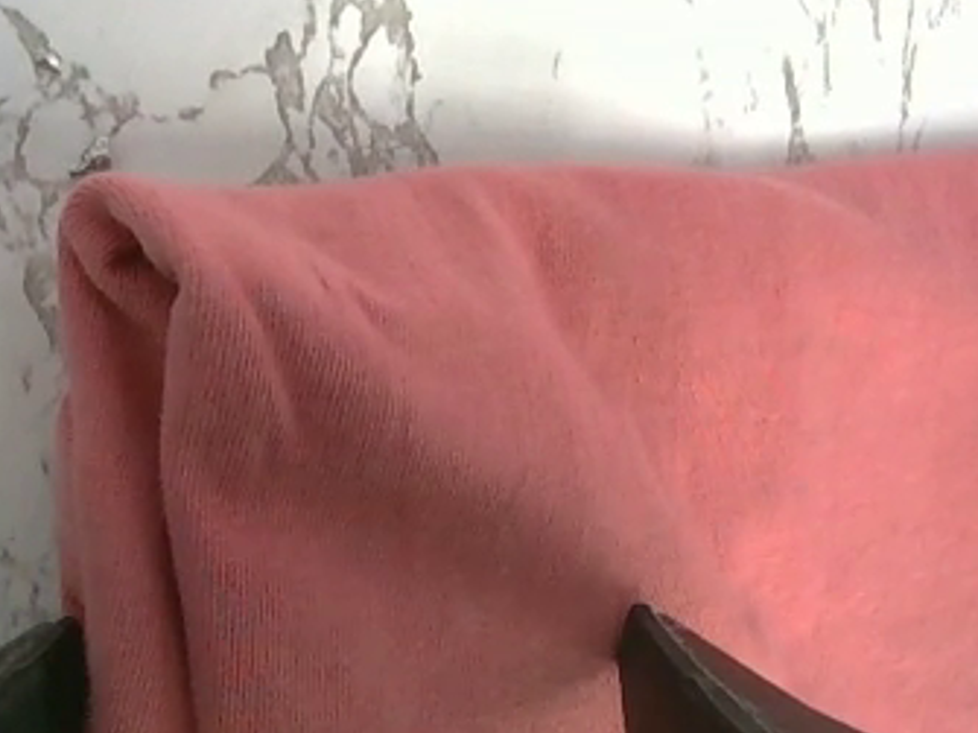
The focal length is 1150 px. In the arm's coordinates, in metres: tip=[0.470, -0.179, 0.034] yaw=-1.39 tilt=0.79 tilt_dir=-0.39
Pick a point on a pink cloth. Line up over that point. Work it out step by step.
Pink cloth: at (395, 427)
Going straight down, the gripper lands at: (345, 647)
Gap right in the image ≈ -0.003 m
Gap up in the image ≈ 0.032 m
Image right, in the arm's axes = (cos(yaw), sin(yaw)) = (cos(-1.39), sin(-1.39)) = (0.180, -0.984)
Image up, in the arm's axes = (-sin(yaw), cos(yaw)) = (0.984, 0.180)
Move = gap right × image right + gap up × image up = -0.003 × (0.180, -0.984) + 0.032 × (0.984, 0.180) = (0.031, 0.009) m
Goal = tip + move = (0.470, -0.179) + (0.031, 0.009) = (0.501, -0.170) m
Distance to move = √(0.031² + 0.009²) = 0.032 m
Lined up to begin with (within 0.02 m)? 0.032 ≥ 0.02, so no
